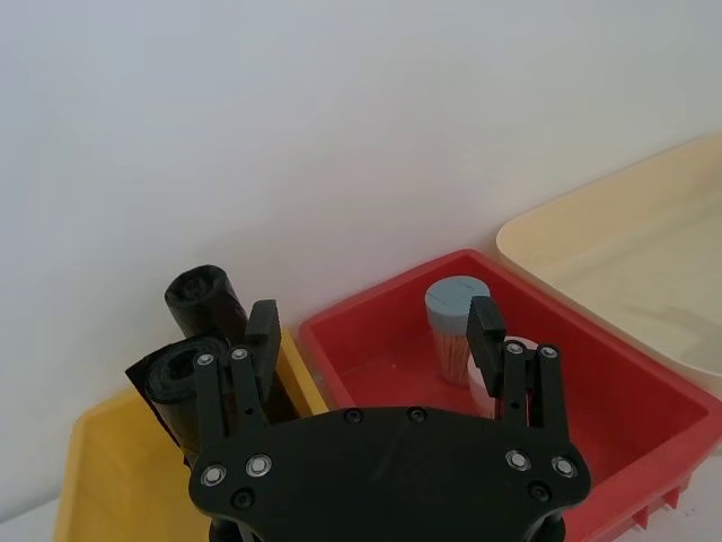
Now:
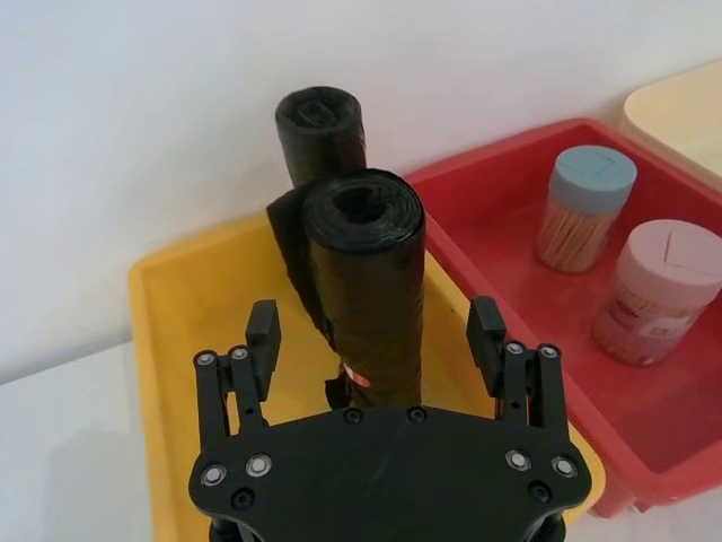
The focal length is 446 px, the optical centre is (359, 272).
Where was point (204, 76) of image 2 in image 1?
[127, 264]
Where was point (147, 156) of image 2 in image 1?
[87, 327]
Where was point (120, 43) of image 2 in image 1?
[60, 252]
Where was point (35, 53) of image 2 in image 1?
out of view
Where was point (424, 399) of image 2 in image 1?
hidden
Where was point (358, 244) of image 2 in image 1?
[171, 396]
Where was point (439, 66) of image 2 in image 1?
[319, 230]
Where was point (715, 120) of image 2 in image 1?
[600, 234]
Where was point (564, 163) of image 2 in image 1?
[433, 294]
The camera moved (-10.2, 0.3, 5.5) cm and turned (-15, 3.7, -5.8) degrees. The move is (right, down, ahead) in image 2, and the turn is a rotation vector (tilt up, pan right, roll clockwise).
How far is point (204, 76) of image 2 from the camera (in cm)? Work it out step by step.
In image 1: (127, 264)
Lens distortion: small
Without the rotation = (127, 264) rotated by (15, -3.7, 5.8) degrees = (85, 114)
Shift in x = 85 - 204 = -119 px
Pixels from centre = 85 - 359 = -274 px
Depth = (focal length * move right - pixels from centre * move ahead) / shift = (446 * (-10.2) - (-274) * 5.5) / (-119) = (-4549.2 - (-1507)) / (-119) = -3042.2 / (-119) = 25.6 cm
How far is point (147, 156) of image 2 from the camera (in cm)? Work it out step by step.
In image 1: (87, 327)
Lens distortion: small
Without the rotation = (87, 327) rotated by (15, -3.7, 5.8) degrees = (44, 179)
Shift in x = 44 - 147 = -103 px
Pixels from centre = 44 - 359 = -315 px
Depth = (focal length * move right - pixels from centre * move ahead) / shift = (446 * (-10.2) - (-315) * 5.5) / (-103) = (-4549.2 - (-1732.5)) / (-103) = -2816.7 / (-103) = 27.3 cm
